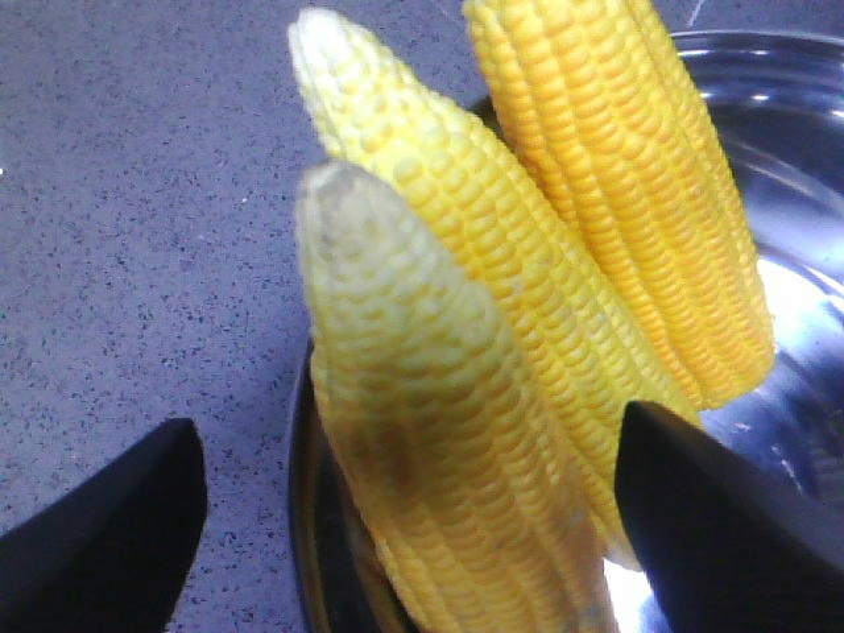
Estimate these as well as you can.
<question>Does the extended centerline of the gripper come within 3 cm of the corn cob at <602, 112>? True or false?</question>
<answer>False</answer>
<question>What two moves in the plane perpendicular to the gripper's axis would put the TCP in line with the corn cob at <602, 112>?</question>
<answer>Right by 4.5 cm, up by 5.5 cm</answer>
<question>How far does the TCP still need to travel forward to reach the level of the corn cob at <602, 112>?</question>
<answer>5.1 cm</answer>
